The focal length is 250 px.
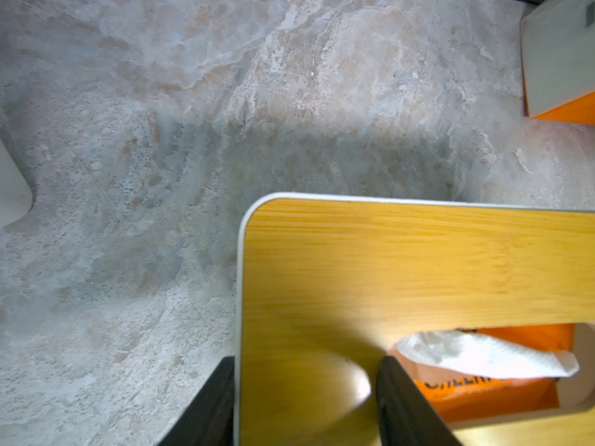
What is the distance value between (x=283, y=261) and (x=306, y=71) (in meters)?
0.156

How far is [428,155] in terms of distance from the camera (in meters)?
0.199

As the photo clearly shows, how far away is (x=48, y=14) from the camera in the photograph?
0.527 feet

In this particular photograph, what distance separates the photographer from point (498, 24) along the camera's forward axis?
0.701 feet

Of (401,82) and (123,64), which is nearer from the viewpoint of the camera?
(123,64)

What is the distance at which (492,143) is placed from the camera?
0.209m

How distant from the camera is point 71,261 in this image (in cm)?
15.8

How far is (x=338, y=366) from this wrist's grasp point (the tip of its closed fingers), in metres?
0.016

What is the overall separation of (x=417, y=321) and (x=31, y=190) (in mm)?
219

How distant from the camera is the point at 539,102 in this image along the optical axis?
20.4 cm

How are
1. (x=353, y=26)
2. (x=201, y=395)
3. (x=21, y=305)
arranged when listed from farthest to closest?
(x=353, y=26) > (x=21, y=305) > (x=201, y=395)

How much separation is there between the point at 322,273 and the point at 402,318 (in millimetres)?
35

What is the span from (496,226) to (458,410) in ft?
0.252

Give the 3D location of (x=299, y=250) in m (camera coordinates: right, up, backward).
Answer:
(0.001, -0.009, -0.084)

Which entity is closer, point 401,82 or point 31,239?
point 31,239

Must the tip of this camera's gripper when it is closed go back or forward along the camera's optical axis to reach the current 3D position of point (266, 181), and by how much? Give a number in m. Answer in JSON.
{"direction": "forward", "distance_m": 0.084}

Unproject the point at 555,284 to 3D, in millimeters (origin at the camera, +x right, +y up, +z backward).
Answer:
(120, -27, -110)

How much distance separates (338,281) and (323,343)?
20mm

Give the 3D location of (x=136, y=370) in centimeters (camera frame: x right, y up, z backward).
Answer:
(-10.2, -8.7, -16.1)

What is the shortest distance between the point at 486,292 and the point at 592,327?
0.246ft

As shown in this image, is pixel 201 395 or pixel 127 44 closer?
pixel 201 395

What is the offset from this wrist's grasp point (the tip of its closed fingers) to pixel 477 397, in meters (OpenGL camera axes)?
(0.077, -0.022, -0.014)

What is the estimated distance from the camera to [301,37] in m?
0.185

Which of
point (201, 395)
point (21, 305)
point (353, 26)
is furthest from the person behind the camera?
point (353, 26)

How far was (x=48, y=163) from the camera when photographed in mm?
158

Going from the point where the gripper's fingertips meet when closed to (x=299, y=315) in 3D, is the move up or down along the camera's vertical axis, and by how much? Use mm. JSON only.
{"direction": "up", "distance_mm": 24}

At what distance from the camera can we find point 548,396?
0.380 feet
